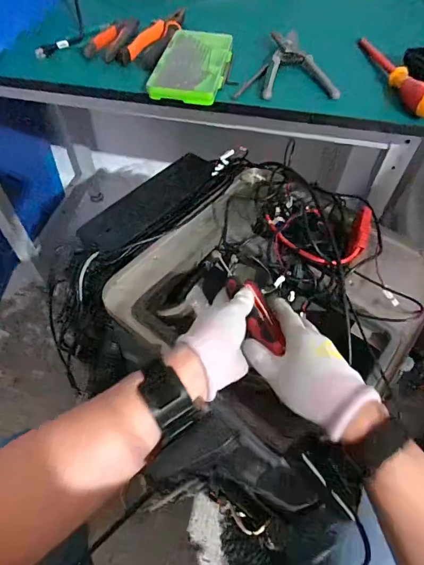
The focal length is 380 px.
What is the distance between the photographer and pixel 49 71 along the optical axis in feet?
2.019

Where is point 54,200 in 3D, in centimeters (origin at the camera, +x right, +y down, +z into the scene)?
(-59.9, -31.2, 144.3)

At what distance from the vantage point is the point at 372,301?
53.9cm

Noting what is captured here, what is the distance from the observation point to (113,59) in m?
0.605

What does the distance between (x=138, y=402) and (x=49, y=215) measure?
1321 mm

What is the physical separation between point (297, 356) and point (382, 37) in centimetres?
58.7

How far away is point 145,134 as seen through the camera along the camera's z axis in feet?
4.722

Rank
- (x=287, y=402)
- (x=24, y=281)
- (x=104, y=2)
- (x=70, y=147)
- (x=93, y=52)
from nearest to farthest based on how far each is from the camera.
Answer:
(x=287, y=402) → (x=93, y=52) → (x=104, y=2) → (x=24, y=281) → (x=70, y=147)

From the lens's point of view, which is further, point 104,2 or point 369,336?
point 104,2

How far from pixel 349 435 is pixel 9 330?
3.790 feet

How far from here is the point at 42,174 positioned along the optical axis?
136.1cm

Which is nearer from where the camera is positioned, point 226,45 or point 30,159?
point 226,45

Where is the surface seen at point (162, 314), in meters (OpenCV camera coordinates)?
(-0.069, 0.045, 0.527)

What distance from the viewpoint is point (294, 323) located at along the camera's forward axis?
15.01 inches

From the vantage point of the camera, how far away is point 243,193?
621 millimetres

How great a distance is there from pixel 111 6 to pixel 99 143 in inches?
29.20

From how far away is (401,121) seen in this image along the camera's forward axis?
0.518 m

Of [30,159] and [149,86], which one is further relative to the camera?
[30,159]

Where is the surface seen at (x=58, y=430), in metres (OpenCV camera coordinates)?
(-0.121, 0.117, 0.299)

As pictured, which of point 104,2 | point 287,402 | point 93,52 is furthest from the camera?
point 104,2

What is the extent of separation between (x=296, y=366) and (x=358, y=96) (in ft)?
1.351

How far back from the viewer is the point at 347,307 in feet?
1.588

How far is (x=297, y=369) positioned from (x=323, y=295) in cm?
19.7
